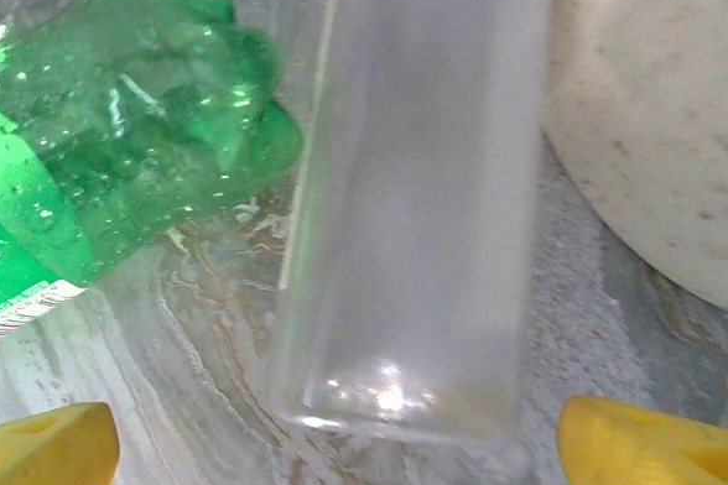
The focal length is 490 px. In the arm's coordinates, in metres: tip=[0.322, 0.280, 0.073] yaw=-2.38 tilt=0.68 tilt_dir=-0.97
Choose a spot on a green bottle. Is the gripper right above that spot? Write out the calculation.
Green bottle: pixel (86, 154)
Spot straight below the gripper: (315, 398)
Offset right in the picture ≈ -0.050 m
Offset up in the picture ≈ 0.052 m
Picture right, in the arm's axes = (cos(yaw), sin(yaw)) = (cos(-2.38), sin(-2.38)) = (-0.724, -0.690)
Picture up, in the arm's axes = (-sin(yaw), cos(yaw)) = (0.690, -0.724)
Move = offset right * picture right + offset up * picture up = -0.050 * (-0.724, -0.690) + 0.052 * (0.690, -0.724) = (0.072, -0.003) m
New position = tip + move = (0.322, 0.280) + (0.072, -0.003) = (0.394, 0.277) m
Length of the move = sqrt(0.072^2 + (-0.003)^2) = 0.072 m
Lined up (within 0.02 m)? 0.072 >= 0.02, so no
